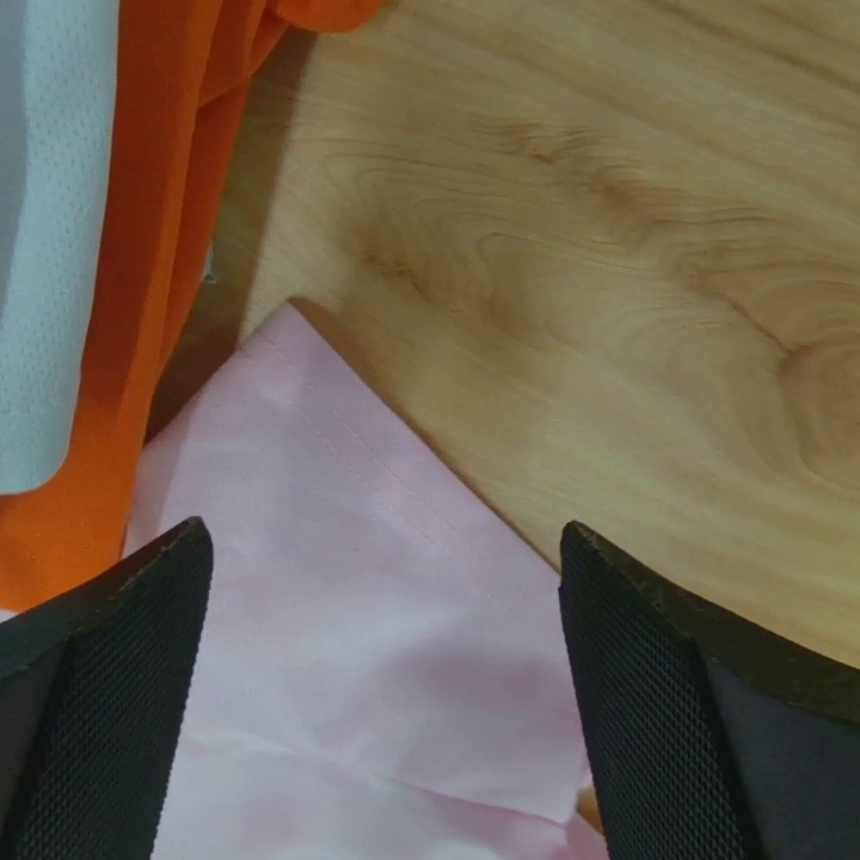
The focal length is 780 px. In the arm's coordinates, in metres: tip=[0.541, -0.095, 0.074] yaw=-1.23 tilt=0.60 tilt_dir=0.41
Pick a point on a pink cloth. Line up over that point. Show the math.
Pink cloth: at (385, 744)
Where the gripper would land: (395, 450)
Gap right in the image ≈ -0.002 m
Gap up in the image ≈ -0.095 m
Image right, in the arm's axes = (cos(yaw), sin(yaw)) = (cos(-1.23), sin(-1.23)) = (0.334, -0.942)
Image up, in the arm's axes = (-sin(yaw), cos(yaw)) = (0.942, 0.334)
Move = gap right × image right + gap up × image up = -0.002 × (0.334, -0.942) + (-0.095) × (0.942, 0.334) = (-0.090, -0.030) m
New position = tip + move = (0.541, -0.095) + (-0.090, -0.030) = (0.451, -0.125) m
Distance to move = √((-0.090)² + (-0.030)²) = 0.095 m
Lined up to begin with (within 0.02 m)? 0.095 ≥ 0.02, so no
